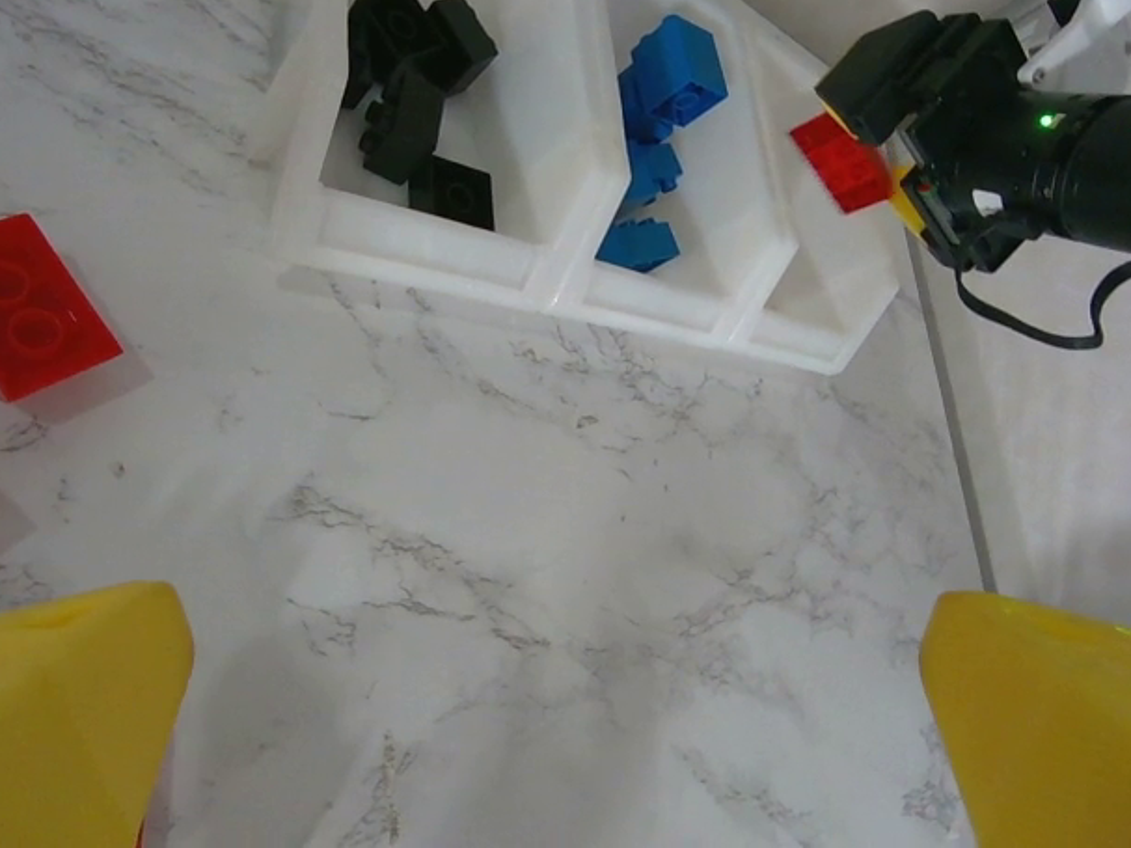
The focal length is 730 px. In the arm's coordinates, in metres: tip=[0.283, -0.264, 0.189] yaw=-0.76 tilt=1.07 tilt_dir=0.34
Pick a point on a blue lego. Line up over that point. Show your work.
Blue lego: at (675, 60)
Going straight down, the gripper lands at: (185, 656)
Error right in the image ≈ 0.154 m
Error up in the image ≈ 0.285 m
Image right, in the arm's axes = (cos(yaw), sin(yaw)) = (cos(-0.76), sin(-0.76)) = (0.725, -0.689)
Image up, in the arm's axes = (-sin(yaw), cos(yaw)) = (0.689, 0.725)
Move = error right · image right + error up · image up = 0.154 · (0.725, -0.689) + 0.285 · (0.689, 0.725) = (0.308, 0.101) m
Target = tip + move = (0.283, -0.264) + (0.308, 0.101) = (0.591, -0.163) m
Length of the move = √(0.308² + 0.101²) = 0.324 m
Already lined up (within 0.02 m)? 0.324 ≥ 0.02, so no
